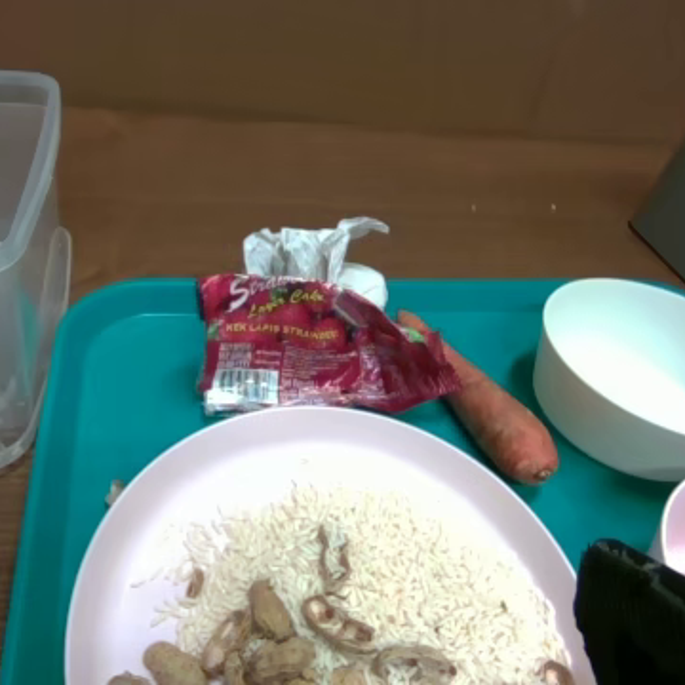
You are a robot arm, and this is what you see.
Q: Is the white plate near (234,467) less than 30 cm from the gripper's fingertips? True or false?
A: true
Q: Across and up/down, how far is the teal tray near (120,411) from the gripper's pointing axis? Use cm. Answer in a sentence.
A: To center the teal tray near (120,411) on the tool axis, the gripper moves 8.0 cm to the left and 8.8 cm down.
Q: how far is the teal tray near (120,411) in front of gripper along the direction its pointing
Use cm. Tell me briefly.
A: Around 18.2 cm forward.
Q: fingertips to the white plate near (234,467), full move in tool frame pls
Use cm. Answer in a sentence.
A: In the end effector's own frame, reaching the white plate near (234,467) takes a move of 2.2 cm to the left, 9.1 cm down and 14.3 cm forward.
